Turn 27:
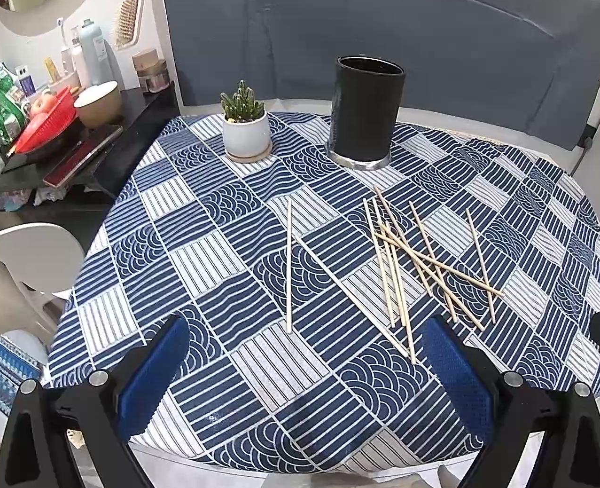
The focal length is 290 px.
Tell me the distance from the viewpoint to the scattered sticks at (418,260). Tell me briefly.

The scattered sticks at (418,260) sit about 33cm away.

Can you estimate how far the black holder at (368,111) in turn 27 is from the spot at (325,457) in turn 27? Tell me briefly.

Close to 42cm.

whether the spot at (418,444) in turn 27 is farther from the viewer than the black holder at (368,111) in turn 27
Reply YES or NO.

NO

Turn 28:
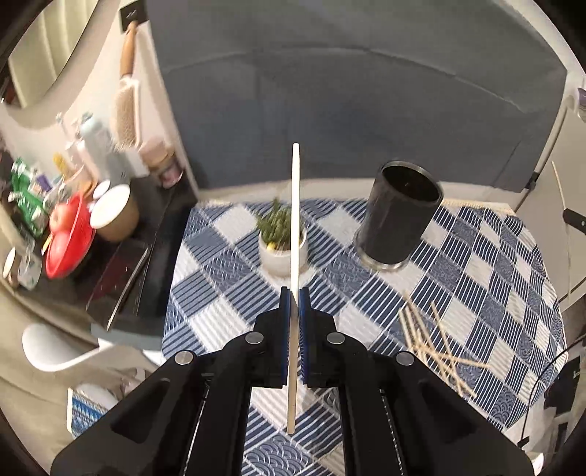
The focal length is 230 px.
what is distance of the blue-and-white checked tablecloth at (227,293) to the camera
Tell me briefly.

Around 36cm.

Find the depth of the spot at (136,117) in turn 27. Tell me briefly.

It's about 45cm away.

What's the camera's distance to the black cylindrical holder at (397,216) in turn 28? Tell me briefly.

It's about 29cm away.

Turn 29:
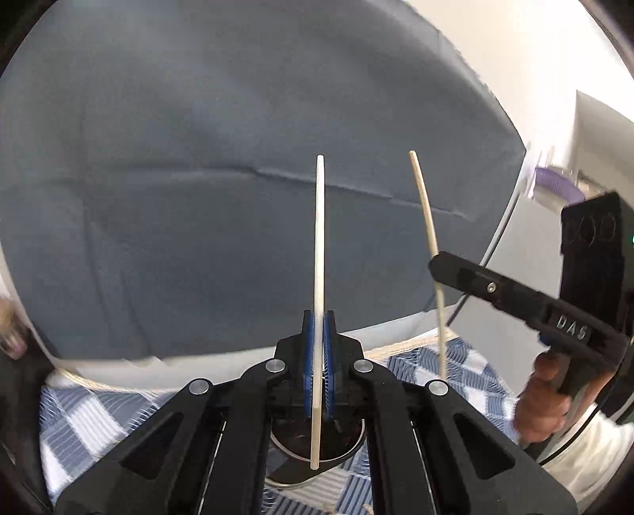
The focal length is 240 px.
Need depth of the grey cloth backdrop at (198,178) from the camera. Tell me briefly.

22cm.

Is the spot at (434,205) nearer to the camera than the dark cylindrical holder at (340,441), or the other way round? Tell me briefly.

The dark cylindrical holder at (340,441) is the nearer one.

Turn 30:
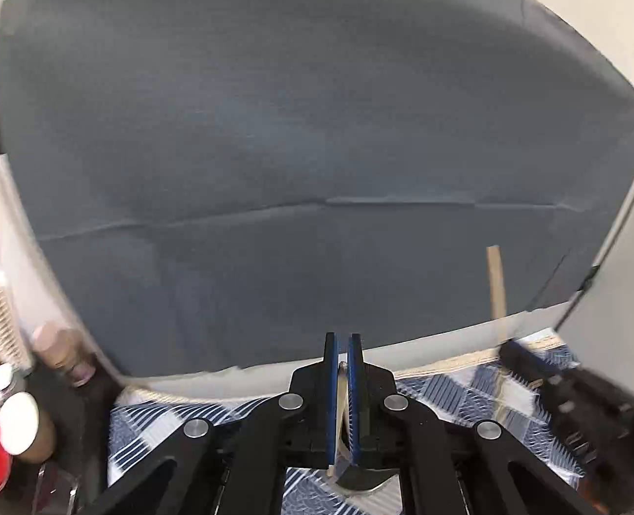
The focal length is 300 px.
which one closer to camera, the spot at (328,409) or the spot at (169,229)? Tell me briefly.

the spot at (328,409)

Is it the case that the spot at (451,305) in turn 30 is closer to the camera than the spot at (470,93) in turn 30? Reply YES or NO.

NO

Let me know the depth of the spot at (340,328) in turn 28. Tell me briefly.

That's 32cm.

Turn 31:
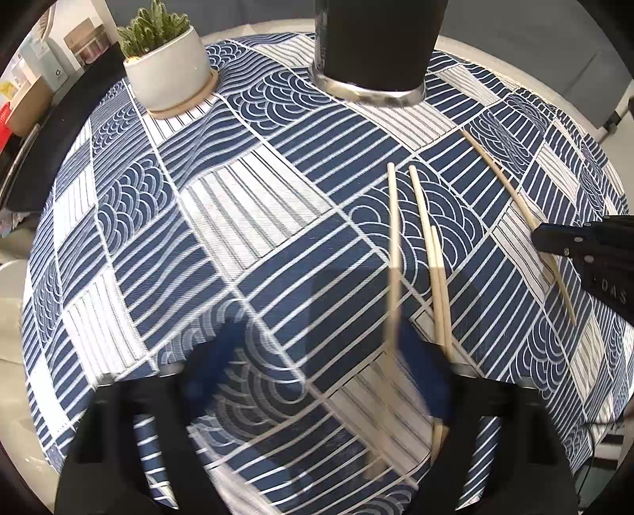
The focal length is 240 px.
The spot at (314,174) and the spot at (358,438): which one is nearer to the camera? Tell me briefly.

The spot at (358,438) is the nearer one.

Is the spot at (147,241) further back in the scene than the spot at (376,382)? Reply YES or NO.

YES

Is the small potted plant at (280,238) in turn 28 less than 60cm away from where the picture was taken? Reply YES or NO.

YES

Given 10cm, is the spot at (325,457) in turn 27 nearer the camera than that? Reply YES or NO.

NO

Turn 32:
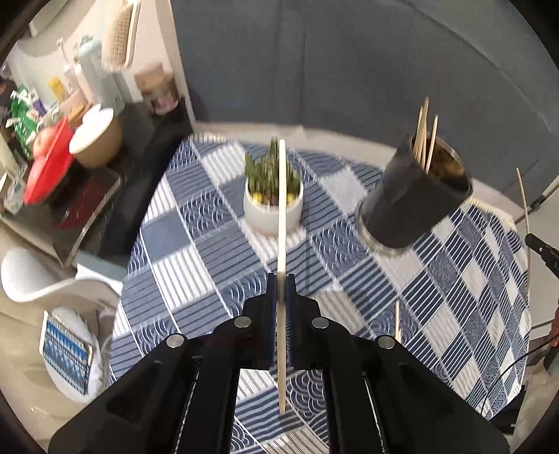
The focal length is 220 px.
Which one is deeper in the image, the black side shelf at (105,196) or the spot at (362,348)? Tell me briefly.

The black side shelf at (105,196).

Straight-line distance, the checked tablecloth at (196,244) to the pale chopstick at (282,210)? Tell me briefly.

Roughly 20cm in a straight line.

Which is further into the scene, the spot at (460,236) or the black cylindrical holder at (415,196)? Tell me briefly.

Looks like the spot at (460,236).

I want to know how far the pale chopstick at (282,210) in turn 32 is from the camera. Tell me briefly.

Approximately 14cm.

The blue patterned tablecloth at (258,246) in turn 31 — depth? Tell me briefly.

13cm from the camera.

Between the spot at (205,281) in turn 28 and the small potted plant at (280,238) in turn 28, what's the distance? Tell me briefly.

roughly 16cm

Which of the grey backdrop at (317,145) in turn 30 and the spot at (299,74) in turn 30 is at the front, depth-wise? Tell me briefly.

The spot at (299,74) in turn 30 is nearer the lens.

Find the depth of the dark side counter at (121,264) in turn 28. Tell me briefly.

31cm from the camera.

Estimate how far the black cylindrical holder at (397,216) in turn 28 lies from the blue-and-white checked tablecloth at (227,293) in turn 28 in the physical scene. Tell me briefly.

I'd say 29cm.

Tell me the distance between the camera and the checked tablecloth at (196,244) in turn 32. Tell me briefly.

The checked tablecloth at (196,244) in turn 32 sits about 29cm away.

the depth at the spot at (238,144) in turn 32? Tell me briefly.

About 38cm from the camera.

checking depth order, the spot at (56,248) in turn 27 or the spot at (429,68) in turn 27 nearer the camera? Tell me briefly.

Closer: the spot at (56,248) in turn 27

